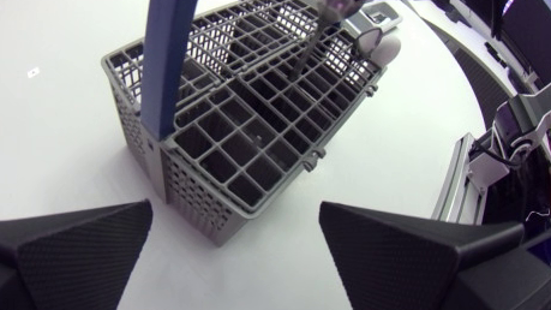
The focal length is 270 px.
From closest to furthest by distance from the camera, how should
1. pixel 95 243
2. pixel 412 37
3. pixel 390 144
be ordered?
pixel 95 243
pixel 390 144
pixel 412 37

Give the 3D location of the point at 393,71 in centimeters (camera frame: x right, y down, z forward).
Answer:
(23.6, -15.8, 48.4)

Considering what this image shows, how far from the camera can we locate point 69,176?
0.213 metres

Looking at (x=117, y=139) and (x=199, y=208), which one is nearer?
(x=199, y=208)

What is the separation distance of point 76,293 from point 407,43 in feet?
2.402

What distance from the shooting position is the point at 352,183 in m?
0.319

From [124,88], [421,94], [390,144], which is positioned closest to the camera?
[124,88]

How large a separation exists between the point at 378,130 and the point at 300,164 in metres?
0.260

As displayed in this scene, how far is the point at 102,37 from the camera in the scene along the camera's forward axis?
0.308m

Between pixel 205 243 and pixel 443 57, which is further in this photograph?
pixel 443 57

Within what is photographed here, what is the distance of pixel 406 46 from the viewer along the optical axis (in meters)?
0.576

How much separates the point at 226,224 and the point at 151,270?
0.102 meters

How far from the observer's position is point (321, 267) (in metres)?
0.257

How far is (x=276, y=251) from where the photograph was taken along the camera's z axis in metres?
0.251

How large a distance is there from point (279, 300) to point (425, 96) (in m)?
0.466

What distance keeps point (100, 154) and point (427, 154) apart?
0.458m

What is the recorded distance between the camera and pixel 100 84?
27.2cm

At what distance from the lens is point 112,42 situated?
308 millimetres

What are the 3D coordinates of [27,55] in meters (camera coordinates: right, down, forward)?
(-0.354, -0.141, 0.250)

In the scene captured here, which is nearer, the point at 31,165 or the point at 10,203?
the point at 10,203

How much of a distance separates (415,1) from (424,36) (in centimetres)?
37.9

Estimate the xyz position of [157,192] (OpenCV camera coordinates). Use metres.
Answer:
(-0.105, 0.035, 0.228)

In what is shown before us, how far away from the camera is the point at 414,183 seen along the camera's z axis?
14.03 inches
